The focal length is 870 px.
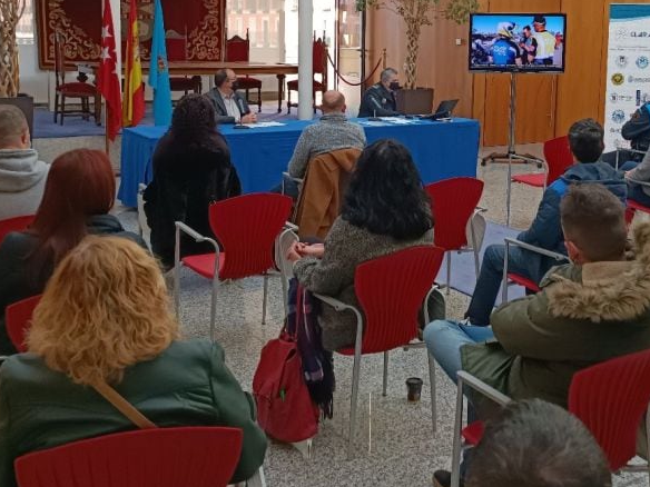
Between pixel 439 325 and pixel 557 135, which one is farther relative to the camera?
pixel 557 135

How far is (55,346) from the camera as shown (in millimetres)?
1877

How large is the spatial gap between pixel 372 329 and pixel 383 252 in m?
0.29

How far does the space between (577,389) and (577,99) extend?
36.3 ft

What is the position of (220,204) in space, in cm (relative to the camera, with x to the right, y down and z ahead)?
(-49, -19, 423)

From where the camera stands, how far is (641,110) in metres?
7.51

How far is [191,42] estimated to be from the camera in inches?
621

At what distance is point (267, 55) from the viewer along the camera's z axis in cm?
1797

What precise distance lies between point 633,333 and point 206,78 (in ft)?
45.1

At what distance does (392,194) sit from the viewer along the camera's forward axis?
10.6 ft

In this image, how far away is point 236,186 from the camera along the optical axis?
524 centimetres

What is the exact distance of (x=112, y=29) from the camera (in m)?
8.65

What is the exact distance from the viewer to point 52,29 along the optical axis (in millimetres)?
14234

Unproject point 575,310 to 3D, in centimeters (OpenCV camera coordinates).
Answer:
(66, 18, 223)

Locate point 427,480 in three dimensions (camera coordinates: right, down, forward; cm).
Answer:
(37, 85, 316)

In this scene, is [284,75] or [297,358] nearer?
[297,358]

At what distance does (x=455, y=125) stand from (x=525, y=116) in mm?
4735

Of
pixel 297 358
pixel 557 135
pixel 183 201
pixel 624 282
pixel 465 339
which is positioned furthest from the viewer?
pixel 557 135

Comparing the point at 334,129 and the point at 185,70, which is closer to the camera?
the point at 334,129

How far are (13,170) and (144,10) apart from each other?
40.9ft

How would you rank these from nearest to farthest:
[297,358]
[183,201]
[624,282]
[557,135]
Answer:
[624,282] < [297,358] < [183,201] < [557,135]

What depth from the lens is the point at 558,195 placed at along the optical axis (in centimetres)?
409

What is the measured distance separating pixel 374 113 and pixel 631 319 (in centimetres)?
705
